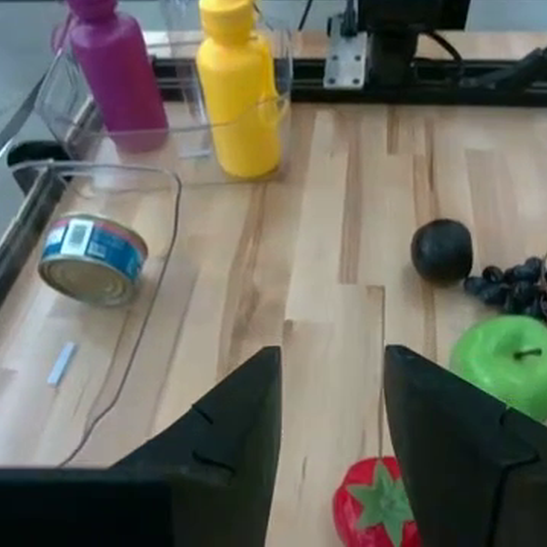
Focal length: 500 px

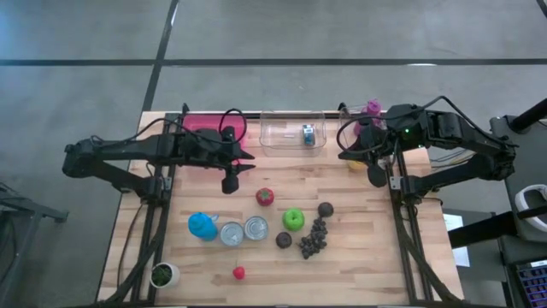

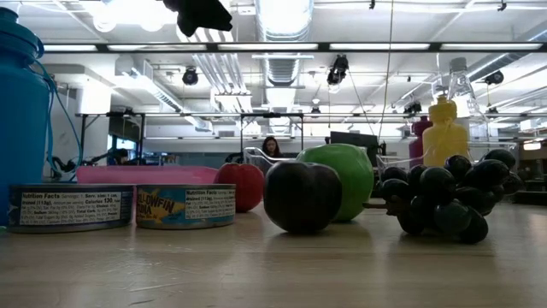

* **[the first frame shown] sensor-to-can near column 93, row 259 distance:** 0.39 m
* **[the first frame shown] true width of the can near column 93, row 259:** 0.08 m
